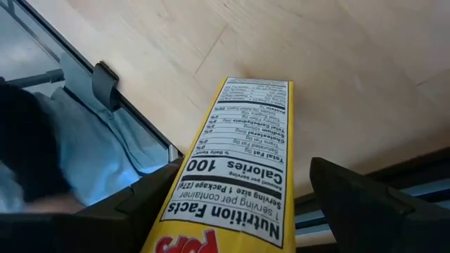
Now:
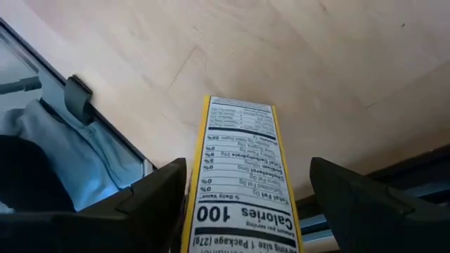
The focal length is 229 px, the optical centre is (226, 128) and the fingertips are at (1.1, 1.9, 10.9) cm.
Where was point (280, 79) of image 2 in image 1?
[317, 56]
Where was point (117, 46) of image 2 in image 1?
[144, 30]
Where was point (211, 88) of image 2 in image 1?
[241, 69]
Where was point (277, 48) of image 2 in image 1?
[316, 23]
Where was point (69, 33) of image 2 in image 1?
[99, 21]
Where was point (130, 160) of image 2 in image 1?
[150, 143]
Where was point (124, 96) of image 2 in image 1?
[150, 81]
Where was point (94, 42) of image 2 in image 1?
[122, 27]
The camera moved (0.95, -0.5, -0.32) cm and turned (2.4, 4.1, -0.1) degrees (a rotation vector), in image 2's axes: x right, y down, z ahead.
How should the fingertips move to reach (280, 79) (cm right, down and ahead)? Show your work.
Match in image 1: (317, 56)
Lens distortion: small
With the camera's turn undone = (317, 56) rotated by (-2.4, -4.1, 0.1) degrees = (298, 68)
Shift in x = 298 - 280 = 18 px
Pixels from centre = 298 - 226 = 72 px
Depth = (focal length * move right - pixels from centre * move ahead) / shift = (229 * 0.95 - 72 * (-0.32)) / 18 = (217.55 - (-23.04)) / 18 = 240.59 / 18 = 13.4 cm
Right of the camera = (x - centre x) * depth / focal length = (280 - 226) * 13.4 / 229 = 3.2 cm
Down from the camera = (y - centre y) * depth / focal length = (79 - 128) * 13.4 / 229 = -2.9 cm
From the fingertips = (right, down, depth) - fingertips = (3.2, -2.9, 13.4) - (1.1, 1.9, 10.9) = (2.1, -4.8, 2.5) cm
Would the fingertips close on that exact spot? no
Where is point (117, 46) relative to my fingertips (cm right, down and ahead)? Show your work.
Match in image 1: (144, 30)
Lens distortion: small
With the camera's turn undone = (144, 30) rotated by (-2.4, -4.1, 0.1) degrees = (127, 38)
Shift in x = 127 - 117 = 10 px
Pixels from centre = 127 - 226 = -99 px
Depth = (focal length * move right - pixels from centre * move ahead) / shift = (229 * 0.95 - (-99) * (-0.32)) / 10 = (217.55 - 31.68) / 10 = 185.87 / 10 = 18.6 cm
Right of the camera ≈ -9.0 cm
Down from the camera ≈ -6.7 cm
From the fingertips = (right, down, depth) - fingertips = (-9.0, -6.7, 18.6) - (1.1, 1.9, 10.9) = (-10.1, -8.6, 7.7) cm
Would the fingertips close on that exact spot? no
